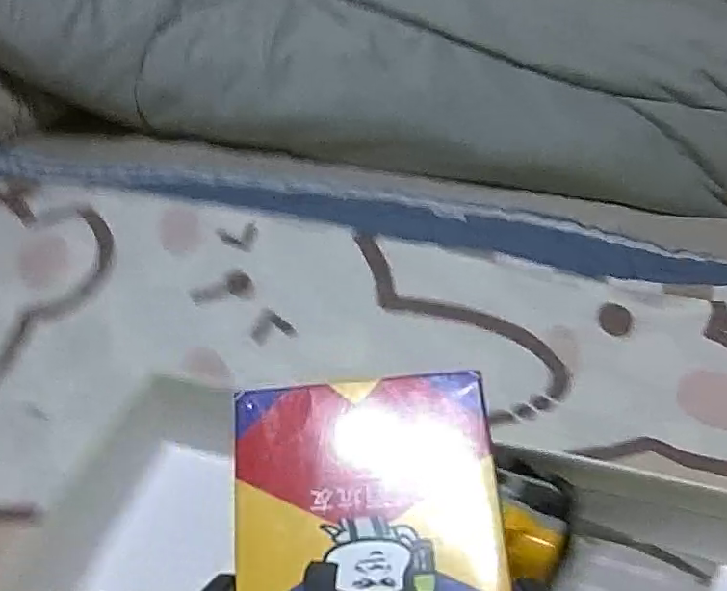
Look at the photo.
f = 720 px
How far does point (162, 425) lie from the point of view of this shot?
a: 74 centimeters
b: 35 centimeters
b

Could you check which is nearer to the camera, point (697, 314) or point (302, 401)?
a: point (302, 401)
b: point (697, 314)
a

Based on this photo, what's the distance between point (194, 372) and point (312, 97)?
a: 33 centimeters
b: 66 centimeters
a

